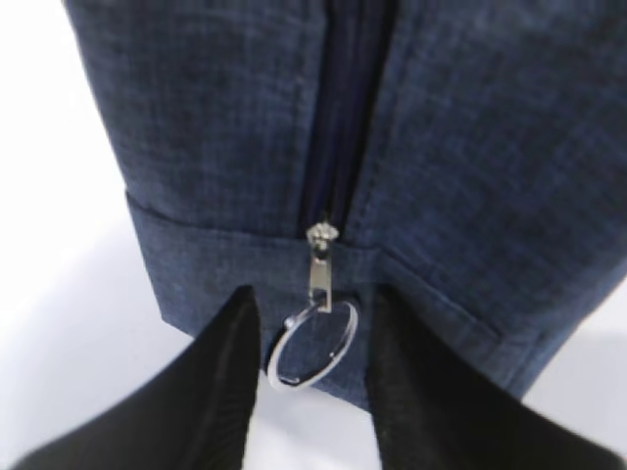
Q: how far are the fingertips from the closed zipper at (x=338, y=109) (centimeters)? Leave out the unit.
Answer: 5.9
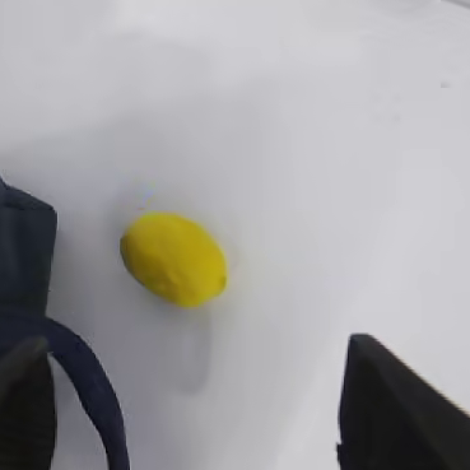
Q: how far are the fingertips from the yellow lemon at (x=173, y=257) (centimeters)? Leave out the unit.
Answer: 27.0
